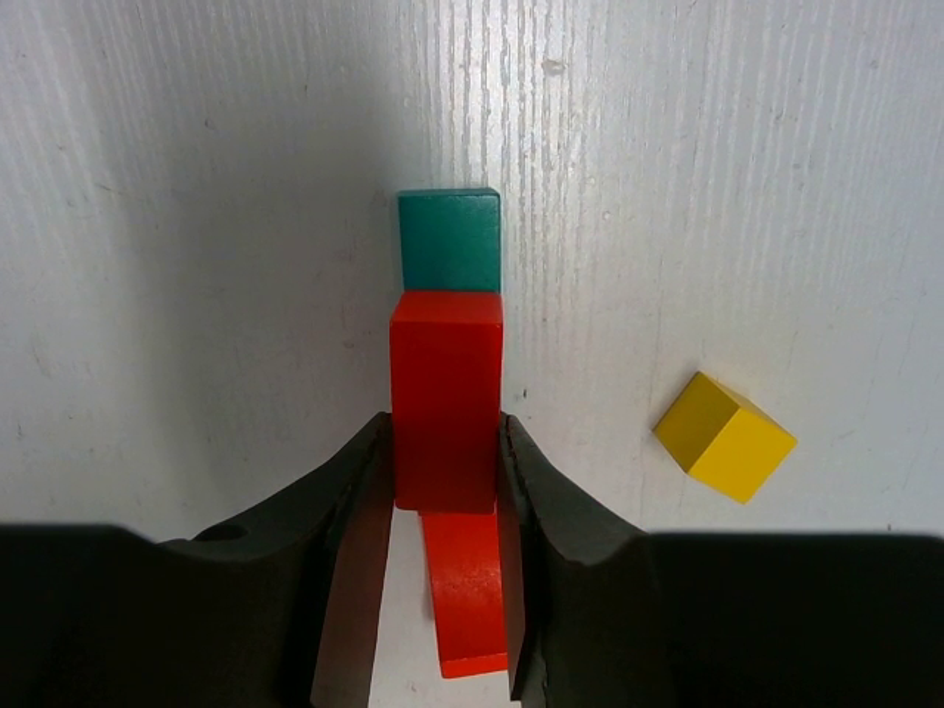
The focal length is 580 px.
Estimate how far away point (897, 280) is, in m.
0.177
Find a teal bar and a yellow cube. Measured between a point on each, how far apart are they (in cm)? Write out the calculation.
Teal bar: at (450, 227), depth ≈ 14.4 cm
Yellow cube: at (716, 434), depth ≈ 16.4 cm
Offset across the image ≈ 9.2 cm
Depth offset = 16.4 − 14.4 = 2.0 cm
Straight-line distance = √(offset across the image² + depth offset²) = √(9.2² + 2.0²) = 9.4 cm
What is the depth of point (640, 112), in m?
0.149
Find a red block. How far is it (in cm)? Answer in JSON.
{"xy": [444, 332], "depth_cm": 12.6}
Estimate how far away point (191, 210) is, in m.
0.145
